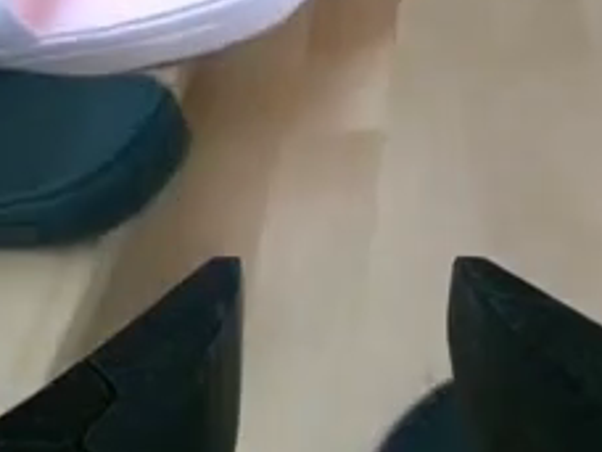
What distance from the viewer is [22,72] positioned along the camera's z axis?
372 mm

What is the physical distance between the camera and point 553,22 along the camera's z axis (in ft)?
1.401

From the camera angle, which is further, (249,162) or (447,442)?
(249,162)

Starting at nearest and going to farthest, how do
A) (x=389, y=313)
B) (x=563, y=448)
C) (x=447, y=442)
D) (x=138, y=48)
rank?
1. (x=563, y=448)
2. (x=447, y=442)
3. (x=389, y=313)
4. (x=138, y=48)

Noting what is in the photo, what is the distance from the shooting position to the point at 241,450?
0.975ft

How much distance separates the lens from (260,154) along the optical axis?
1.355 feet

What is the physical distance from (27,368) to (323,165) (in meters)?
0.167

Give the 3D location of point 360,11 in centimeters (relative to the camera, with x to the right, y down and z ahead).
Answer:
(3.3, -12.2, 47.9)

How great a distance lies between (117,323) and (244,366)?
0.063 m

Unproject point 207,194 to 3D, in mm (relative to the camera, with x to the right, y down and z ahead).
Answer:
(-44, -15, 401)

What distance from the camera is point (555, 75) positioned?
0.398 metres

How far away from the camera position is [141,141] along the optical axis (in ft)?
1.023

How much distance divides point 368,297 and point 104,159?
0.366 ft

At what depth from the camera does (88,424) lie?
64 millimetres

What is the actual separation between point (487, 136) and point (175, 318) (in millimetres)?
314

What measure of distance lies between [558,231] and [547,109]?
0.251 ft

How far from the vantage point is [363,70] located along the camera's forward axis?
441mm

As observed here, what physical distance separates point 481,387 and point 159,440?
0.043 meters

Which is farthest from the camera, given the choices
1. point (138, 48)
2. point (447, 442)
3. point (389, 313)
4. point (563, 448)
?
point (138, 48)

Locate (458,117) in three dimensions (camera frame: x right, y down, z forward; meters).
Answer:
(0.072, -0.050, 0.394)

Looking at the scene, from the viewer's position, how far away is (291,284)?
346 mm

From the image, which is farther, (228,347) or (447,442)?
(447,442)
